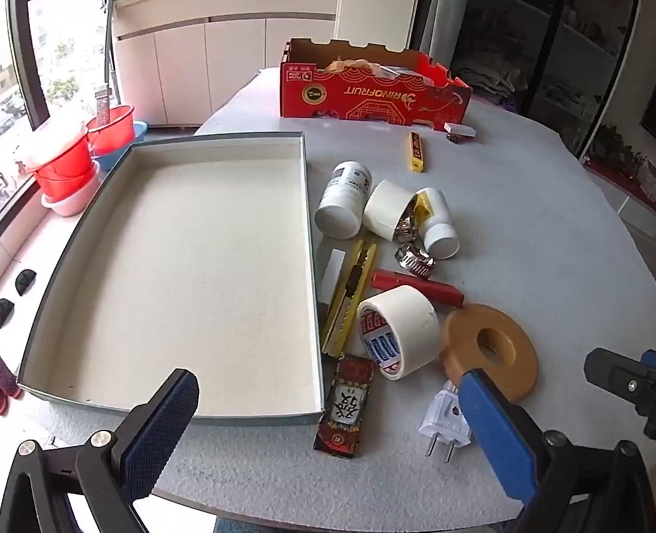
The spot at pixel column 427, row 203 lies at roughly 279 mm from the camera.
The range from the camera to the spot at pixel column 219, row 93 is 1213 mm.
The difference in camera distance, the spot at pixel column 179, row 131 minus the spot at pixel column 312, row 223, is 1088 mm.
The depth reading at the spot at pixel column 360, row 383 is 185 mm.
